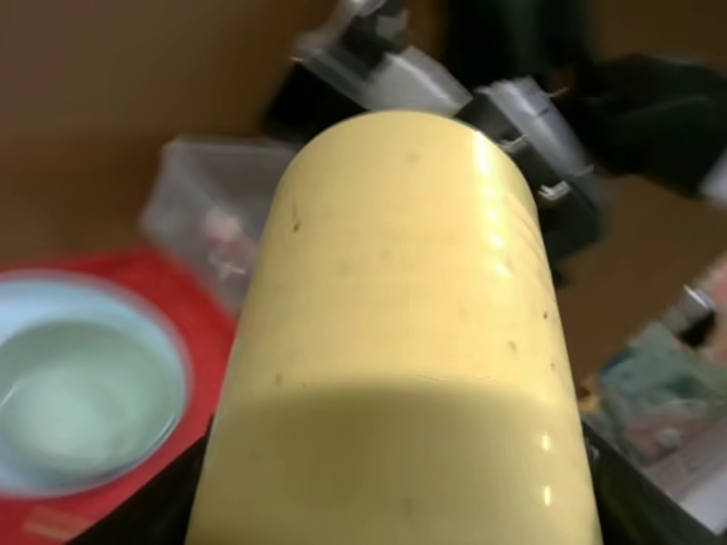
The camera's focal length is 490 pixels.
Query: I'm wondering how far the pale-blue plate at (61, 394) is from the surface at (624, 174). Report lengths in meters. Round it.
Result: 0.41 meters.
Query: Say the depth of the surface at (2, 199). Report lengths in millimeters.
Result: 494 millimeters.
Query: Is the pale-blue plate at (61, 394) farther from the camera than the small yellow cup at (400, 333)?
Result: Yes.
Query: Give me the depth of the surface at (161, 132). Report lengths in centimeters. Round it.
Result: 74 centimeters.
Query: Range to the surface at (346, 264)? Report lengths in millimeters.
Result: 72 millimeters.
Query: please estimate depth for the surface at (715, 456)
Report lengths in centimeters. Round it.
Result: 36 centimeters.
